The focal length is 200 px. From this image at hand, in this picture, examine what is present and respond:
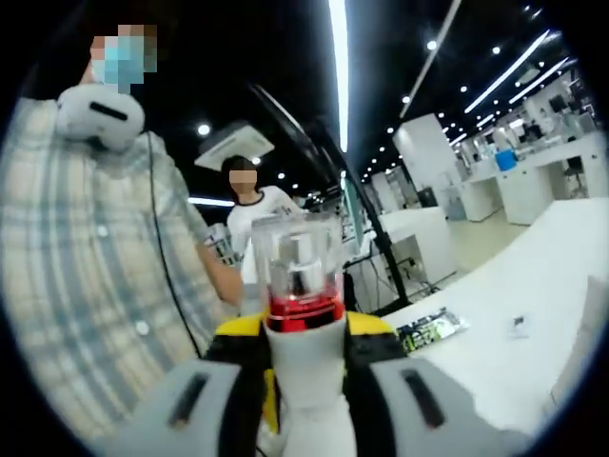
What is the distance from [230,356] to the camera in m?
0.06

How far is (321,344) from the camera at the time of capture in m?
0.08

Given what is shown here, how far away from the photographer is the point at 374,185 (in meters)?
4.82

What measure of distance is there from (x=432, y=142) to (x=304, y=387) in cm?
492.8

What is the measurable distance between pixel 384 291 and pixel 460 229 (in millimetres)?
2241

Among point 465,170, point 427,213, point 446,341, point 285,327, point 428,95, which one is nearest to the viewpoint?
point 285,327

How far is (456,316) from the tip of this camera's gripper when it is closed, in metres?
0.41

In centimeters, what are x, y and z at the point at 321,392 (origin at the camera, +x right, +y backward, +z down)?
(1.0, -9.3, 10.3)

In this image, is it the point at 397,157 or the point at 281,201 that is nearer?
the point at 281,201

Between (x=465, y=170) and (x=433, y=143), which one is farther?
(x=433, y=143)

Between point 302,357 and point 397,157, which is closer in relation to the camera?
point 302,357

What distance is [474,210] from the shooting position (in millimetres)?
2513

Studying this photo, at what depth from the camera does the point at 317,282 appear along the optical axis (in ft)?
0.27

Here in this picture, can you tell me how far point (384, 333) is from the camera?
0.262 feet

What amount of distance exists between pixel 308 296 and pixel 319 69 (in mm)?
2880

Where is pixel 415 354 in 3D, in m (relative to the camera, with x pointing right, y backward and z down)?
(0.219, -0.291, 0.253)

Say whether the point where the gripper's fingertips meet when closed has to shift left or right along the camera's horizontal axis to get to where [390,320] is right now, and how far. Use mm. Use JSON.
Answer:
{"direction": "right", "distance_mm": 221}

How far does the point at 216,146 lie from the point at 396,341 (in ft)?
9.30

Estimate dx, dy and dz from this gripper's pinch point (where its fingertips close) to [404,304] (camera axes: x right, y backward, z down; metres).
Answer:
(0.425, -0.618, 0.280)

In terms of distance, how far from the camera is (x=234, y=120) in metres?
2.33

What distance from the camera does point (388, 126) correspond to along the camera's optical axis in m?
4.07

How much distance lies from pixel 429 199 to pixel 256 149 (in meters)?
3.74

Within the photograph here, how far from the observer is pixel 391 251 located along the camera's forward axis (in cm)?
73.7

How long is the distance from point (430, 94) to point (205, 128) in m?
4.38

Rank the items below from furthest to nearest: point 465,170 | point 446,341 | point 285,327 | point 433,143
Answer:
point 433,143, point 465,170, point 446,341, point 285,327

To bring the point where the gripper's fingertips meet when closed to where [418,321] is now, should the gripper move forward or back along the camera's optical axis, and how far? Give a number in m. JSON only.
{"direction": "forward", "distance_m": 0.262}

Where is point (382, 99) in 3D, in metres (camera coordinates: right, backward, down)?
(1.453, -2.987, -2.406)
